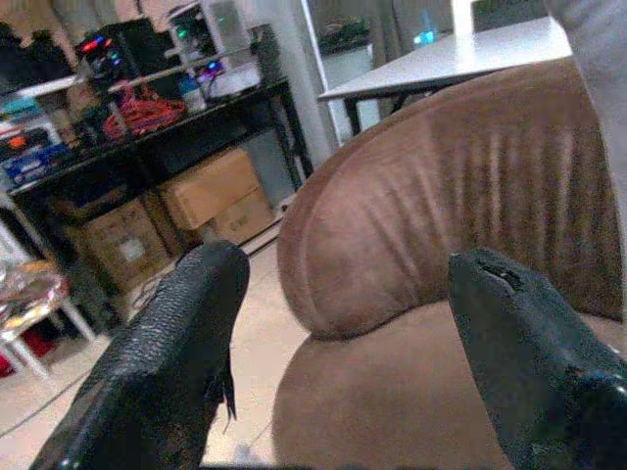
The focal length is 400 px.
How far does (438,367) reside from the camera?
0.612 meters

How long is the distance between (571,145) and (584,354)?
2.182 ft

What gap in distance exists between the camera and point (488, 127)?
680 millimetres

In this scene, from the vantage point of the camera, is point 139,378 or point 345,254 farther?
point 345,254

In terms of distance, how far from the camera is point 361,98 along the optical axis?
3.360 feet

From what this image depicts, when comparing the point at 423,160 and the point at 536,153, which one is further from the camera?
the point at 423,160

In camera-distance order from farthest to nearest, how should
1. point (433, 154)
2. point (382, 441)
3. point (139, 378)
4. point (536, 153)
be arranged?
point (433, 154) > point (536, 153) > point (382, 441) > point (139, 378)

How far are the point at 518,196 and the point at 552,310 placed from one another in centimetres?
65.9

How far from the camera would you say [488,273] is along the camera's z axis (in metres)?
0.083

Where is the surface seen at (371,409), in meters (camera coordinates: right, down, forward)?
(0.076, 0.250, 0.573)

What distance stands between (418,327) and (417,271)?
103 mm

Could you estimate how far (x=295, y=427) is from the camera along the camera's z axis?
2.006 feet

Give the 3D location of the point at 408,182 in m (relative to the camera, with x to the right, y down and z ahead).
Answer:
(0.161, -0.094, 0.725)

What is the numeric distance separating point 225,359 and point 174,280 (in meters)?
0.024

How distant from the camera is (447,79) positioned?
2.791 ft

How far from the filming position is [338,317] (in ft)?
2.396

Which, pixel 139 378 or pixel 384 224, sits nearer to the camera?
pixel 139 378

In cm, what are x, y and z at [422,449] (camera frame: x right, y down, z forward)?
(12.9, 26.7, 49.8)

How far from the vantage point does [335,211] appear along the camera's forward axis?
2.323ft

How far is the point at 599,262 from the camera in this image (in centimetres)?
60.6

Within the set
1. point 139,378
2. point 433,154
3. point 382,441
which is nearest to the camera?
point 139,378

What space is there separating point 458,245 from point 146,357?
0.719 m

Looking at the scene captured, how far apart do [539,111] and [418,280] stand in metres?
0.349
